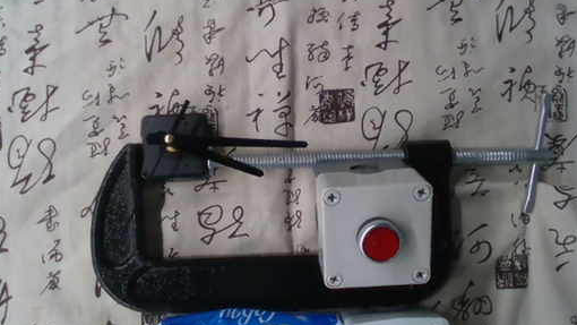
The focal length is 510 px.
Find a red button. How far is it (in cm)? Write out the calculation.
Position in the image: (380, 239)
Endpoints: (362, 244), (399, 244)
Span in the image = 399 − 362 = 37 px
Physical span ≈ 2.3 cm
Distance = focal length × physical span / span in the image = 510 × 2.3 / 37 = 31.7 cm
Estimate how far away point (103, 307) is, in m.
0.407
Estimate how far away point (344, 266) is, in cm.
32.3
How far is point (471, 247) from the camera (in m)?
0.407
